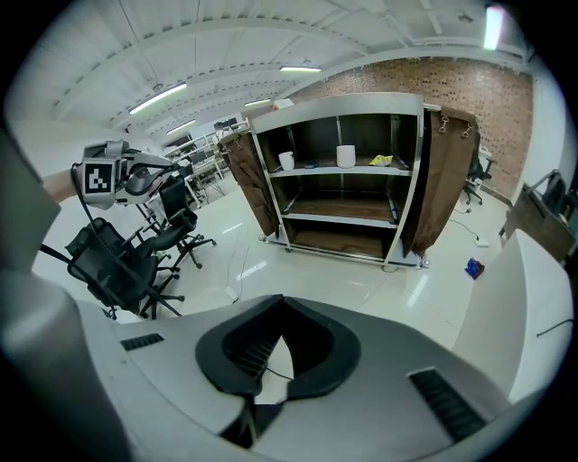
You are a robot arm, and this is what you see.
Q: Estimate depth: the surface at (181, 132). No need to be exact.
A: 370 cm
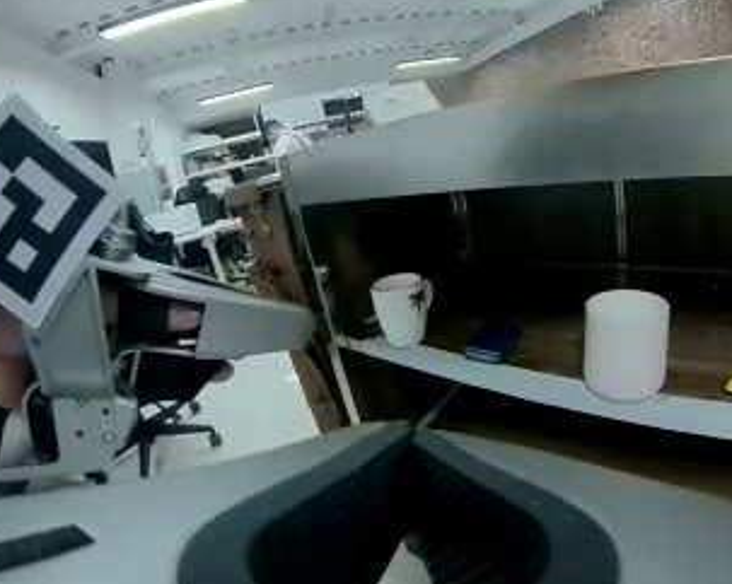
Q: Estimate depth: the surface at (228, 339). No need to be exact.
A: 17 cm
